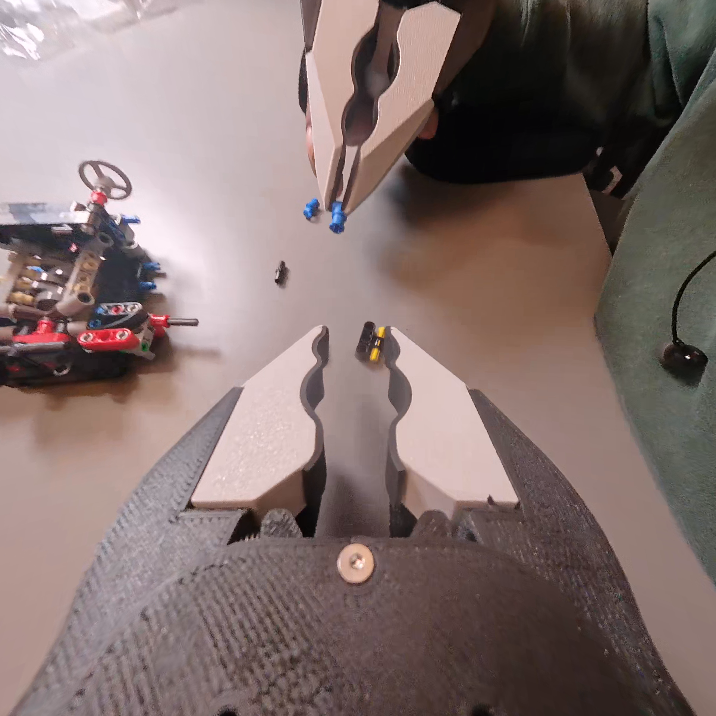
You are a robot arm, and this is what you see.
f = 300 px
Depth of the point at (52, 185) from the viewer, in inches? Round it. Roughly 9 in
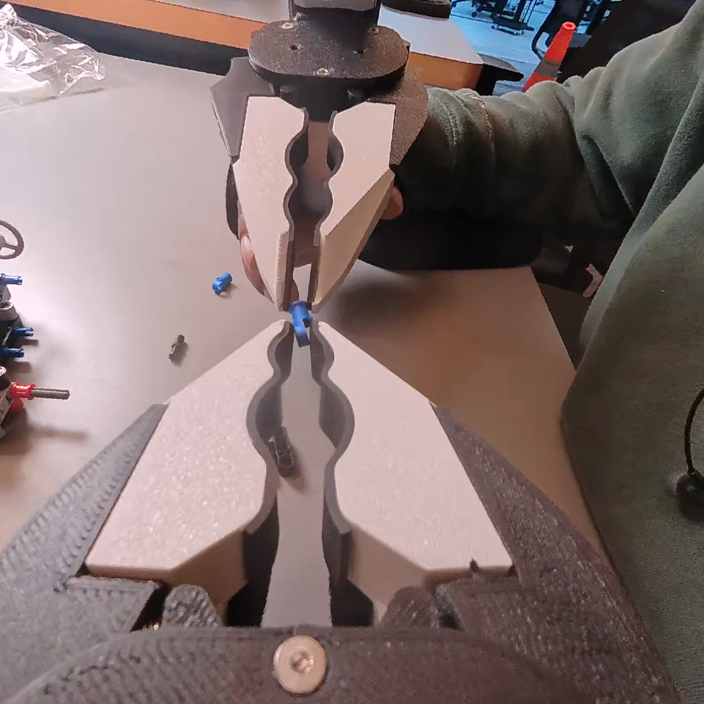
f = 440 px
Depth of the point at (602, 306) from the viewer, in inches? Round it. Roughly 12 in
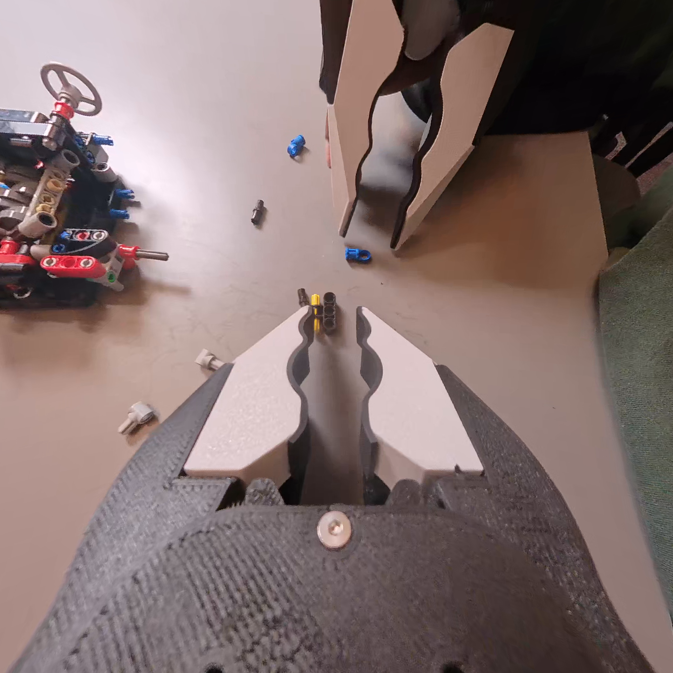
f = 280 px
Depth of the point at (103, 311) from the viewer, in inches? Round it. Roughly 6 in
